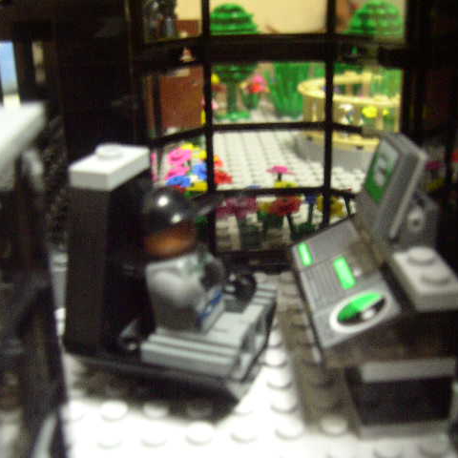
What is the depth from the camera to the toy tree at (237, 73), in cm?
36.3
